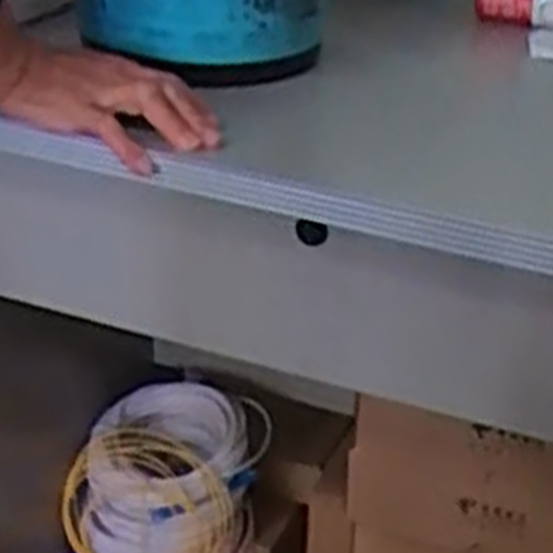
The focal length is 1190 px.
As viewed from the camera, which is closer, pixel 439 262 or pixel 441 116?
pixel 439 262

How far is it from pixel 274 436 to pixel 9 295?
399 mm

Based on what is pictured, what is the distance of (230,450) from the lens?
3.973ft

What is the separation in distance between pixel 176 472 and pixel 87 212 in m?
0.413

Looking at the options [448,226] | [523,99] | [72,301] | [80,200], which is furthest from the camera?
[523,99]

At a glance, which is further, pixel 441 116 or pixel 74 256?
pixel 441 116

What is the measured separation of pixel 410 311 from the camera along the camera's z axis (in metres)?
0.860

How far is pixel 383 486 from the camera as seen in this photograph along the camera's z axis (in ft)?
3.324

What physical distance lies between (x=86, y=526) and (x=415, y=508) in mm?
374

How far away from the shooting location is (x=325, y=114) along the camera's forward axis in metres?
1.069

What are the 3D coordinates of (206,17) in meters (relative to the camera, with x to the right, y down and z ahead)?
(-0.055, -0.205, 0.963)

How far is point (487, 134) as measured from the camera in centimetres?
111.4

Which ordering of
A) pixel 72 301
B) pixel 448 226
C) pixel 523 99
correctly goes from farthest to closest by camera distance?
pixel 523 99 > pixel 72 301 > pixel 448 226

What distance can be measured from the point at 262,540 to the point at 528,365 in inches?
20.46

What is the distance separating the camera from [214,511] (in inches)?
47.31

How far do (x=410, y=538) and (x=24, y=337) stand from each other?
0.403 m

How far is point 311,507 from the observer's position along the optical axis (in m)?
1.252

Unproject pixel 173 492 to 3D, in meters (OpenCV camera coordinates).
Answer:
(-0.103, 0.215, 1.180)

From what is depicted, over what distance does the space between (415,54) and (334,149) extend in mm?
112

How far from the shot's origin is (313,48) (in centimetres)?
101.6

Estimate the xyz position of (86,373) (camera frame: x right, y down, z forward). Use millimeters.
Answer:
(-185, 95, 1162)

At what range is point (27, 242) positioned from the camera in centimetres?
95.3

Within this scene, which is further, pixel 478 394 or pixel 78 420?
pixel 78 420
